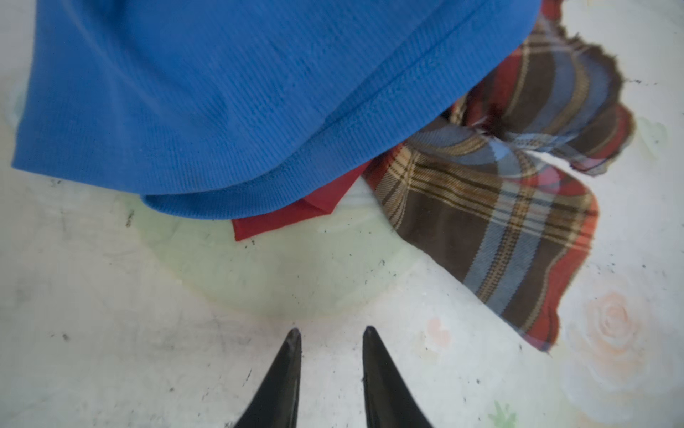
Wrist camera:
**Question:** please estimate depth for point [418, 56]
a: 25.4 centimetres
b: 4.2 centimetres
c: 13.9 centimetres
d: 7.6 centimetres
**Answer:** d

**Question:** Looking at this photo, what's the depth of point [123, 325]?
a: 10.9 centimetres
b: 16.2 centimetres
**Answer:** a

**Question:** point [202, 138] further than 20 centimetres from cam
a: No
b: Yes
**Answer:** a

